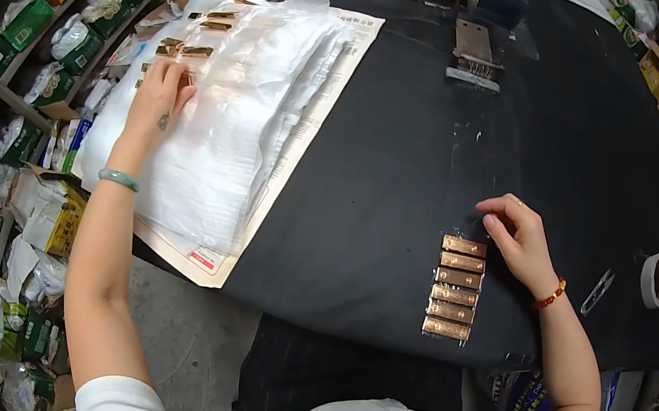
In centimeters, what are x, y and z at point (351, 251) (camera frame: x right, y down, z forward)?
(2.7, 5.4, 35.7)

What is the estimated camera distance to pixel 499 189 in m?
0.371

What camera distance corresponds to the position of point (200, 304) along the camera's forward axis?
1.041 m

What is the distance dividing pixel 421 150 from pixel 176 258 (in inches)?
14.08

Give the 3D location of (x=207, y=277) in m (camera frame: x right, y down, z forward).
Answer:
(-0.149, 0.090, 0.347)

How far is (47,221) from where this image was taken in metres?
0.666

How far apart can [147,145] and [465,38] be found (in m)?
0.557

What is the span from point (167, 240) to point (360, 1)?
1.865 feet

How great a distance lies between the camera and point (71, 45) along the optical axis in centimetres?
81.0

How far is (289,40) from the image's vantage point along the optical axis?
1.137 ft

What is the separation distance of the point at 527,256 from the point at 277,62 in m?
0.365

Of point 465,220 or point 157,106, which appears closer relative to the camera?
point 157,106

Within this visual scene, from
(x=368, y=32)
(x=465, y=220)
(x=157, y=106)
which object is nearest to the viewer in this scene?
(x=157, y=106)

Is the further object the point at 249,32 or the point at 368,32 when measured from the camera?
the point at 368,32

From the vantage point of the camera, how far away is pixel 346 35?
17.77 inches

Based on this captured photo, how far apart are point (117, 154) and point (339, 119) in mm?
304

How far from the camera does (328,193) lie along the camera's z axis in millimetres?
383

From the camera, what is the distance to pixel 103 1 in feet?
2.784

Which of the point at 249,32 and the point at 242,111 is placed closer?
the point at 242,111

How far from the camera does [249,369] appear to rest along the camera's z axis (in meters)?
0.432

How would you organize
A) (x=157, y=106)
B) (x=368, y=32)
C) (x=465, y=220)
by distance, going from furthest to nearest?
(x=368, y=32) → (x=465, y=220) → (x=157, y=106)

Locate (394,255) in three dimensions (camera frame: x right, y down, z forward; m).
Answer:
(0.077, 0.059, 0.351)

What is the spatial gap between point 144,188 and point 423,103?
41.9 cm
